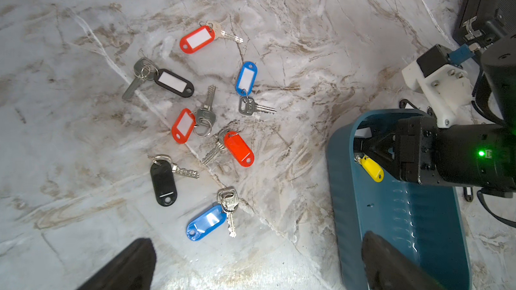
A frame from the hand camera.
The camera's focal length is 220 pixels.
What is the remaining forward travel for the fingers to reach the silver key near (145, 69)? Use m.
0.195 m
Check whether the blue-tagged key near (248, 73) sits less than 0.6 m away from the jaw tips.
Yes
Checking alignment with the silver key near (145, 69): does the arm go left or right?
Left
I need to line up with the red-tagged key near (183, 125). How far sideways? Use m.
Left 0.084 m
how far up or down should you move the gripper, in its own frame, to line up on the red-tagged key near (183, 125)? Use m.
Down 0.022 m
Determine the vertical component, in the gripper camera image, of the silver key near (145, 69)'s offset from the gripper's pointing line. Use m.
Up 0.026 m
